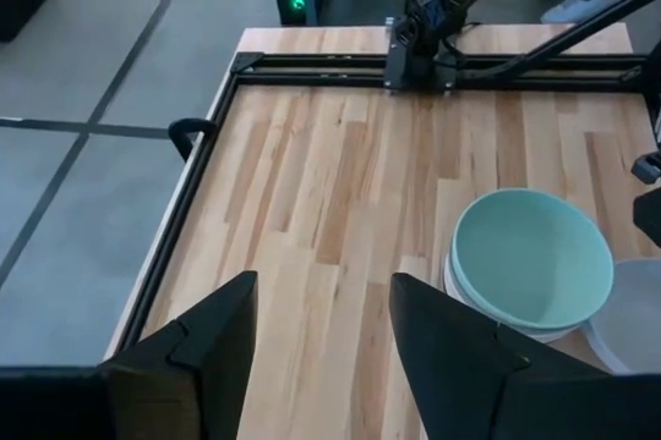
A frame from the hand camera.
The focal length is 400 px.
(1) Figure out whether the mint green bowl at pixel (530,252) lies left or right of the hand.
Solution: Hmm, right.
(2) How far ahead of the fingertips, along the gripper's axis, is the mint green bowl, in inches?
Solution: The mint green bowl: 12.5 inches.
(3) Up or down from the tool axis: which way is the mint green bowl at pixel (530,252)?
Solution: Move down.
